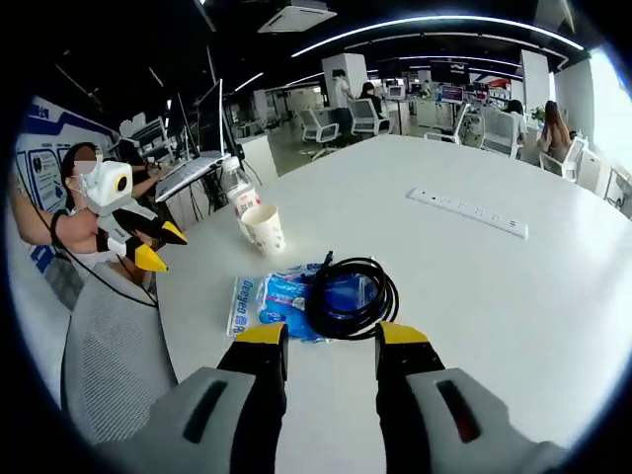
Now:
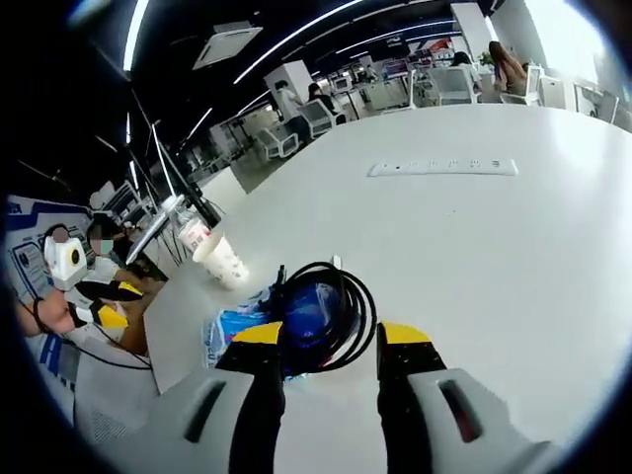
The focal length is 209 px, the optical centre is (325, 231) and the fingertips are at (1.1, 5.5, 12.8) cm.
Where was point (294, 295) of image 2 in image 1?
[335, 278]
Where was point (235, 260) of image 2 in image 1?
[280, 232]
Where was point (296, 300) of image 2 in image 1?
[337, 282]
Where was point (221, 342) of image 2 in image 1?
[263, 300]
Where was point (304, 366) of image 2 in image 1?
[334, 334]
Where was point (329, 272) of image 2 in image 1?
[372, 268]
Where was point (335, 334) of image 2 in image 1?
[367, 315]
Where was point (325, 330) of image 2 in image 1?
[360, 310]
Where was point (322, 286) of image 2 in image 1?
[364, 277]
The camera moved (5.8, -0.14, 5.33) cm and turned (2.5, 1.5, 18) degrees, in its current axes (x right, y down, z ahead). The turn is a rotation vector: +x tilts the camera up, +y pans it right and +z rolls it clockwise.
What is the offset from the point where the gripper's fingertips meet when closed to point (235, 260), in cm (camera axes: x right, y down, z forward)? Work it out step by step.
In image 1: (280, 232)
Lens distortion: too large to triangulate
Depth: about 29.5 cm
Right of the camera: about -13.7 cm
Down from the camera: about 4.4 cm
From the fingertips = (right, down, depth) - fingertips = (-13.7, 4.4, 29.5) - (1.1, 5.5, 12.8) = (-14.8, -1.1, 16.7) cm
Between the fingers? no
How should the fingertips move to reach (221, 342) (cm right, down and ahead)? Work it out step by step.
In image 1: (263, 300)
Lens distortion: too large to triangulate
Depth: about 17.5 cm
Right of the camera: about -10.8 cm
Down from the camera: about 11.5 cm
From the fingertips = (right, down, depth) - fingertips = (-10.8, 11.5, 17.5) - (1.1, 5.5, 12.8) = (-11.9, 6.0, 4.7) cm
Between the fingers? no
